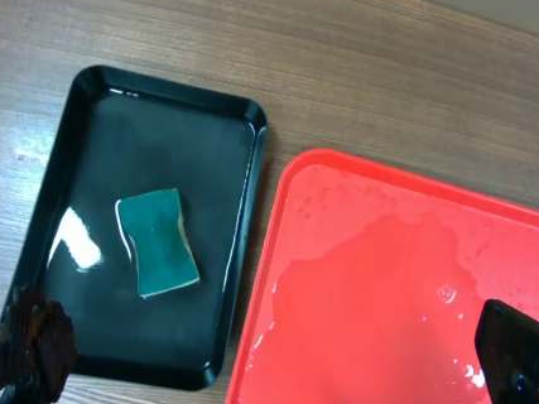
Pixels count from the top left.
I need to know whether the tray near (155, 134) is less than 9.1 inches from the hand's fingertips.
No.
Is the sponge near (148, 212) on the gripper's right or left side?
left
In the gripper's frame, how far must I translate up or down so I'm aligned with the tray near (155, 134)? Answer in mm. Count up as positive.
-71
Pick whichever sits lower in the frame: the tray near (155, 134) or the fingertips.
The fingertips.
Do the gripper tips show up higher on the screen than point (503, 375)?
Yes.
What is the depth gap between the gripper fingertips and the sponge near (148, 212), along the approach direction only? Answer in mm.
245
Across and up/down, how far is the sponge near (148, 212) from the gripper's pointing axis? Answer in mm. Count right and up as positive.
-113, -118
